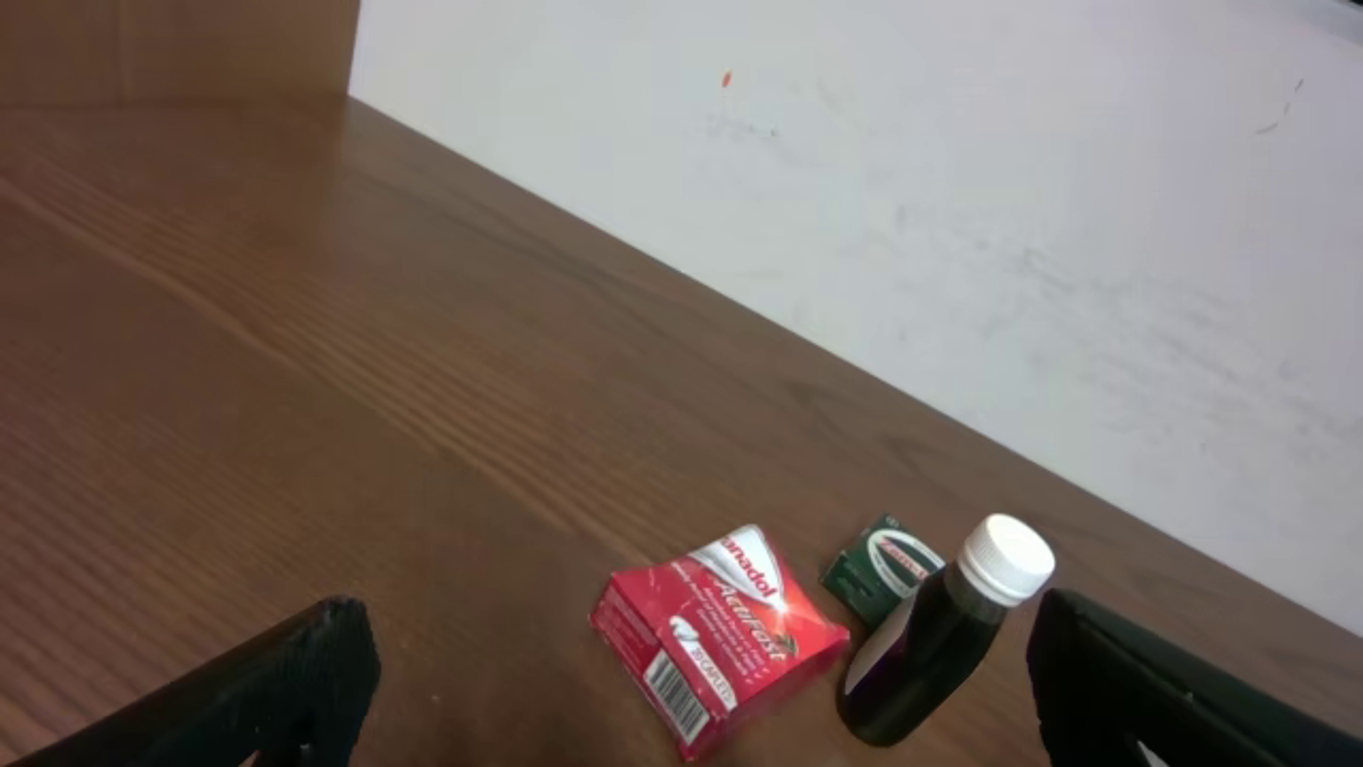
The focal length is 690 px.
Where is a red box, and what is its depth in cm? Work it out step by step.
Pixel: (708, 618)
Opposite edges: (635, 679), (791, 573)
Size in pixels = sqrt((791 - 635)^2 + (679 - 573)^2) = 189 px
True size: about 8.2 cm
Distance = focal length * true size / size in pixels = 690 * 8.2 / 189 = 29.9 cm
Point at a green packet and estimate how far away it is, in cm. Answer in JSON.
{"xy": [887, 563], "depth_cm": 36.3}
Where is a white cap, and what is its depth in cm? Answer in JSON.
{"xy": [1006, 561], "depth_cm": 25.6}
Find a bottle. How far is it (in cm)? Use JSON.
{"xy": [925, 648], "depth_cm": 27.4}
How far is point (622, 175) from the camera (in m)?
0.636
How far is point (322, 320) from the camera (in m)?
0.394
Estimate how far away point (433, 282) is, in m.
0.475
